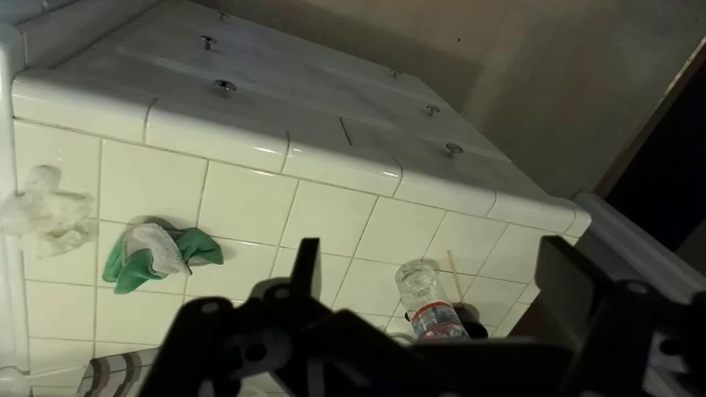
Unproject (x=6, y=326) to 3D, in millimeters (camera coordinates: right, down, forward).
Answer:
(-465, 167, 539)

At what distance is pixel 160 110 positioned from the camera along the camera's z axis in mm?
429

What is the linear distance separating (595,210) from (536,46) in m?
0.67

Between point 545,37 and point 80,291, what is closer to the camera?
point 80,291

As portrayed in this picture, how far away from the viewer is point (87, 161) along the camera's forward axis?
43.4cm

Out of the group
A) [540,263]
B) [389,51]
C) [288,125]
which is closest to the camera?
[540,263]

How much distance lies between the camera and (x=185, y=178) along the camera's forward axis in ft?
1.51

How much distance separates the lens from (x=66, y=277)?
512mm

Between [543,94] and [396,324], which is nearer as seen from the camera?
[396,324]

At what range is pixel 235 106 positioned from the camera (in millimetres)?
501

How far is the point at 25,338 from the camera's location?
55.4 cm

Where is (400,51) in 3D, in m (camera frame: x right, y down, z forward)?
(0.138, -0.464, 1.250)

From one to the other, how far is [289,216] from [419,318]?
20.4 cm

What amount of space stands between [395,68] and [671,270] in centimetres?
105.6

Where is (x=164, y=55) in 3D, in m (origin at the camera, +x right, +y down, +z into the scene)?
(-0.277, -0.211, 0.585)

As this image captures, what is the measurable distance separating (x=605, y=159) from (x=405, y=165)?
1423 millimetres

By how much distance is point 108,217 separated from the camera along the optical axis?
0.47 metres

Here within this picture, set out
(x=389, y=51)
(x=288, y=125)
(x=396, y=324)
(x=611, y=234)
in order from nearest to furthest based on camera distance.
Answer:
(x=288, y=125), (x=396, y=324), (x=389, y=51), (x=611, y=234)

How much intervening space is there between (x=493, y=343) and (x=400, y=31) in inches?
49.19

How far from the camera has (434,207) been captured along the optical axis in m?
0.53

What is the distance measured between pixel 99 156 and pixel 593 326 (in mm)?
479

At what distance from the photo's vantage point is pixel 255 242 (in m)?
0.52

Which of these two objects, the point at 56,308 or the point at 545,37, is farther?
the point at 545,37
